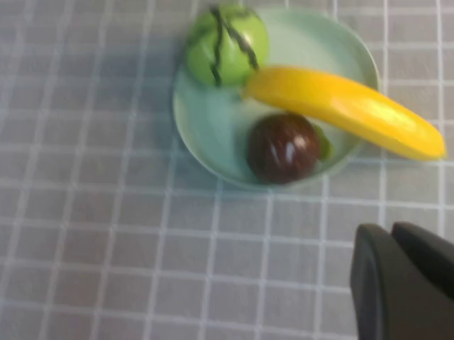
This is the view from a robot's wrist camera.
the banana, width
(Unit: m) 0.037
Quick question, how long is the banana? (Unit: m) 0.165
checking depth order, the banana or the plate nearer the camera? banana
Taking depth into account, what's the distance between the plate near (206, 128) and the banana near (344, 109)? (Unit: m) 0.138
